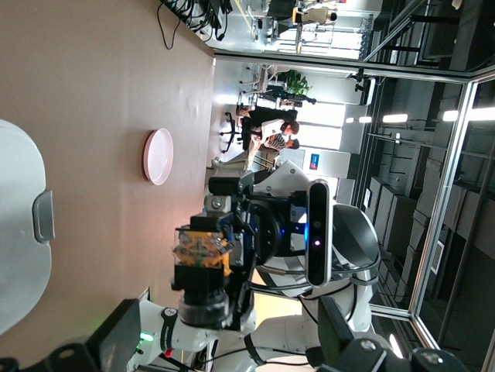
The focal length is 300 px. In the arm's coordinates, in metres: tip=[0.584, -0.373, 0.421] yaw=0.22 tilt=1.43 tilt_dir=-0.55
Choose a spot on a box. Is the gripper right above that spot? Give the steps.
Box: at (20, 233)
Where the gripper would land: left of the picture
Error right in the picture ≈ 0.073 m
Error up in the picture ≈ -0.113 m
Picture right, in the arm's axes = (cos(yaw), sin(yaw)) = (cos(0.22), sin(0.22)) = (0.976, 0.218)
Picture up, in the arm's axes = (-sin(yaw), cos(yaw)) = (-0.218, 0.976)
Move = error right × picture right + error up × picture up = 0.073 × (0.976, 0.218) + (-0.113) × (-0.218, 0.976) = (0.096, -0.094) m
Target = tip + move = (0.584, -0.373) + (0.096, -0.094) = (0.680, -0.467) m
Distance to move = √(0.096² + (-0.094)²) = 0.134 m
Lined up (within 0.02 m)? 0.134 ≥ 0.02, so no
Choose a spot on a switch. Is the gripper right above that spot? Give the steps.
Switch: at (203, 260)
Where the gripper would land: left of the picture
Error right in the picture ≈ 0.047 m
Error up in the picture ≈ -0.048 m
Picture right, in the arm's axes = (cos(yaw), sin(yaw)) = (cos(0.22), sin(0.22)) = (0.976, 0.218)
Picture up, in the arm's axes = (-sin(yaw), cos(yaw)) = (-0.218, 0.976)
Move = error right × picture right + error up × picture up = 0.047 × (0.976, 0.218) + (-0.048) × (-0.218, 0.976) = (0.056, -0.037) m
Target = tip + move = (0.584, -0.373) + (0.056, -0.037) = (0.640, -0.410) m
Distance to move = √(0.056² + (-0.037)²) = 0.067 m
Lined up (within 0.02 m)? 0.067 ≥ 0.02, so no
